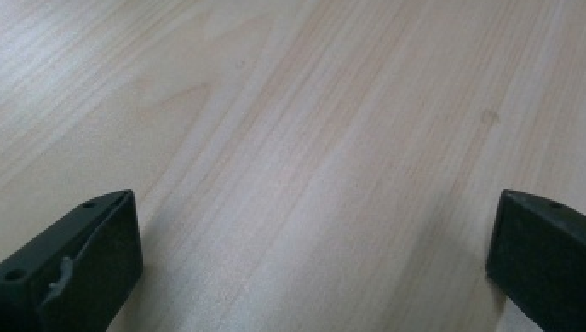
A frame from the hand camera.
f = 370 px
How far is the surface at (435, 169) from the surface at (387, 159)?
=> Just about 15 millimeters.
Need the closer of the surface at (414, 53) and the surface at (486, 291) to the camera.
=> The surface at (486, 291) sits closer.
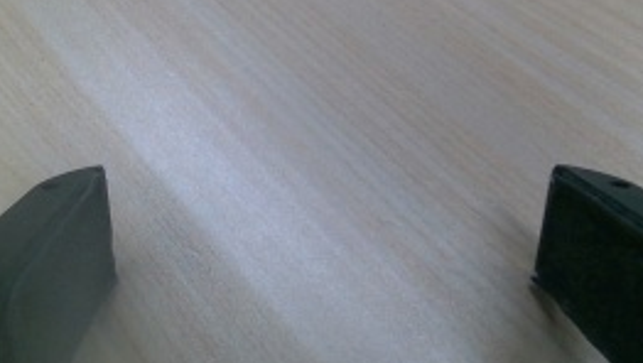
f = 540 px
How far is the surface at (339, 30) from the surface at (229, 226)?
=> Just about 57 millimeters.
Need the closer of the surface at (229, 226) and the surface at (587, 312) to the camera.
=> The surface at (587, 312) sits closer.
